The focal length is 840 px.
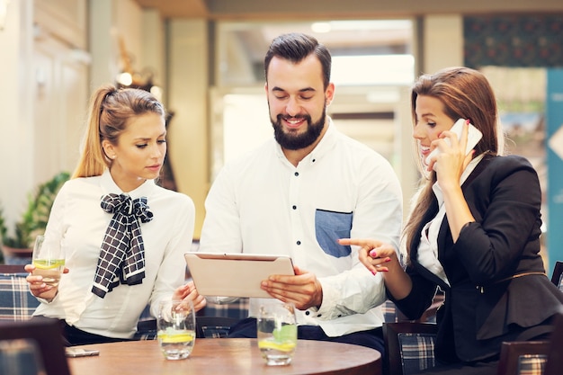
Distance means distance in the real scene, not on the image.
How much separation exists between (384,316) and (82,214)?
117cm

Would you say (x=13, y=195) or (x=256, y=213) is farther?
(x=13, y=195)

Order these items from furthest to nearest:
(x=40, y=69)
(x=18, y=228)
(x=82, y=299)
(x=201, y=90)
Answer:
(x=201, y=90), (x=40, y=69), (x=18, y=228), (x=82, y=299)

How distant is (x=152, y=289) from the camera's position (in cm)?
289

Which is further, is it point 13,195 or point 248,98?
point 248,98

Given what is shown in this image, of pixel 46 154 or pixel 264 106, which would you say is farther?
pixel 264 106

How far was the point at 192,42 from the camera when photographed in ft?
30.1

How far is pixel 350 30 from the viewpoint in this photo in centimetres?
946

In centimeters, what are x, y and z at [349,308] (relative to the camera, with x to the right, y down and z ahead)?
(21, 38, 263)

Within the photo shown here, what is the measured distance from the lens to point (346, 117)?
9.38 m

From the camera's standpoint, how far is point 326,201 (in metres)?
2.88

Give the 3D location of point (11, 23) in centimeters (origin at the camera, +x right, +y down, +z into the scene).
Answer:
(-162, -98, 502)

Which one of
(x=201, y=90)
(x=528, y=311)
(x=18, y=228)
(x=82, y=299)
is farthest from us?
(x=201, y=90)

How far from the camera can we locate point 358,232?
2.79 m

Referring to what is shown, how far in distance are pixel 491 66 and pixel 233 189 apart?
6.60 m

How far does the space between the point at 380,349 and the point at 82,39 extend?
16.9 ft

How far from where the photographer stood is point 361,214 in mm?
2820

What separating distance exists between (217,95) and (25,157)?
4192 millimetres

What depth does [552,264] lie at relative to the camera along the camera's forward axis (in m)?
7.05

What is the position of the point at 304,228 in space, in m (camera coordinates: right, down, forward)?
(0.08, 0.14, 2.87)

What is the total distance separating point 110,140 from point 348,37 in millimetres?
7031

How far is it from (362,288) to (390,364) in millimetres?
275

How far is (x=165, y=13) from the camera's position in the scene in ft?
29.3
